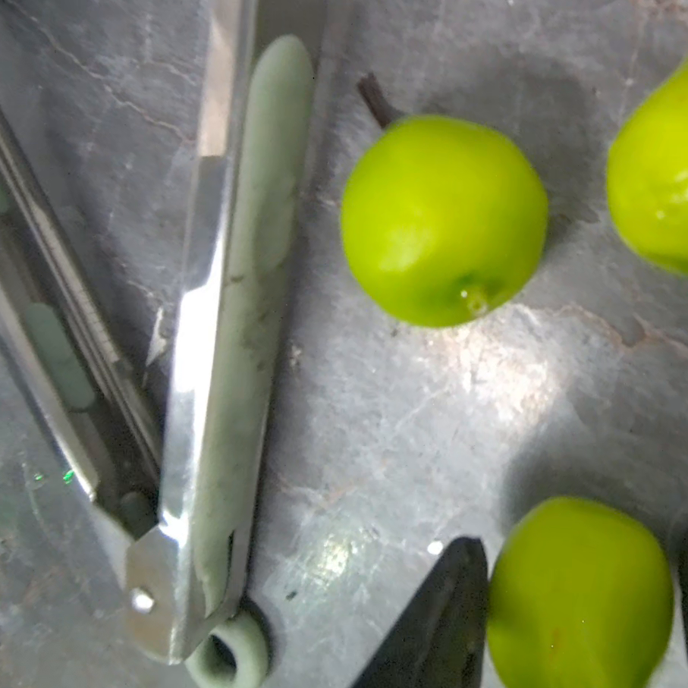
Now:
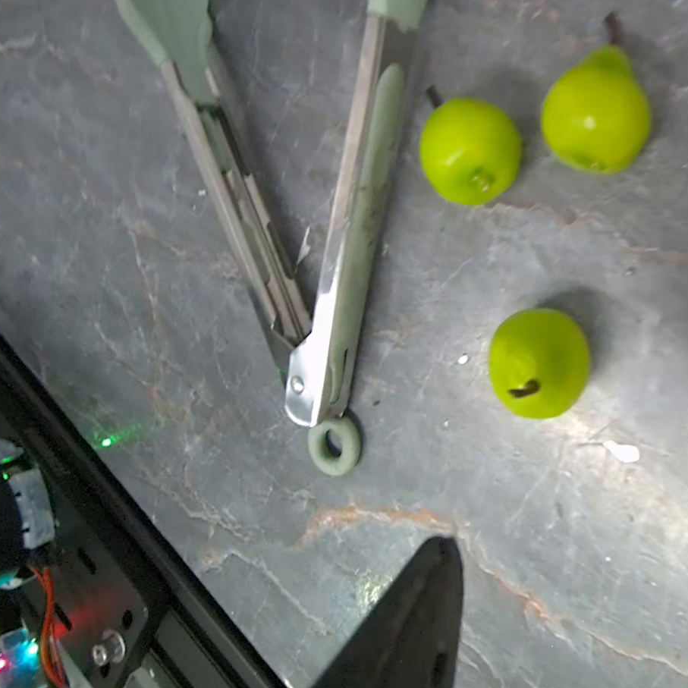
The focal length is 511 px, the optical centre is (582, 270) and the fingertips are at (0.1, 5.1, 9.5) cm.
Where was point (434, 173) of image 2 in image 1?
[376, 282]
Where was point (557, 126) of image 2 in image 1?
[643, 196]
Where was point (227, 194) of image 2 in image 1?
out of view
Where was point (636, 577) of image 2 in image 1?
out of view
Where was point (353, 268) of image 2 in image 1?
[230, 413]
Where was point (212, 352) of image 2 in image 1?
[23, 487]
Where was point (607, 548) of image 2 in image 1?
out of view
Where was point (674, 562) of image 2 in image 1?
out of view
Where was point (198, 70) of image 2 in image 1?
out of view
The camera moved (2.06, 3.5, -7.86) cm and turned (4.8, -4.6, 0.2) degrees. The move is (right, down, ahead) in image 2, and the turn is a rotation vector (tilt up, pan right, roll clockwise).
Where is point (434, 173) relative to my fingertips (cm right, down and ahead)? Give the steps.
Match in image 1: (376, 282)
Lens distortion: small
With the camera's turn undone = (376, 282) rotated by (-4.8, 4.6, -0.2) degrees = (421, 325)
Disparity in y = 325 − 173 = 152 px
Pixels from centre = 325 − 270 = 55 px
Depth = (focal length × move down − pixels from centre × move ahead) / disparity = (511 × 3.5 − 55 × (-7.86)) / 152 = (1788.5 − (-432.3)) / 152 = 2220.8 / 152 = 14.6 cm
Right of the camera ≈ -4.2 cm
Down from the camera ≈ -2.6 cm
Offset = (right, down, depth) − fingertips = (-4.2, -2.6, 14.6) − (0.1, 5.1, 9.5) = (-4.3, -7.7, 5.1) cm
Between the fingers? no
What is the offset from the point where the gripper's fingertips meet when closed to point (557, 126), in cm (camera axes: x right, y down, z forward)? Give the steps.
Match in image 1: (643, 196)
Lens distortion: small
With the camera's turn undone = (643, 196) rotated by (-4.8, 4.6, -0.2) degrees = (684, 238)
Disparity in x = 684 − 557 = 127 px
Pixels from centre = 684 − 582 = 102 px
Depth = (focal length × move right − pixels from centre × move ahead) / disparity = (511 × 2.06 − 102 × (-7.86)) / 127 = (1052.66 − (-801.72)) / 127 = 1854.38 / 127 = 14.6 cm
Right of the camera ≈ -0.7 cm
Down from the camera ≈ -3.8 cm
Offset = (right, down, depth) − fingertips = (-0.7, -3.8, 14.6) − (0.1, 5.1, 9.5) = (-0.8, -8.9, 5.1) cm
Between the fingers? no
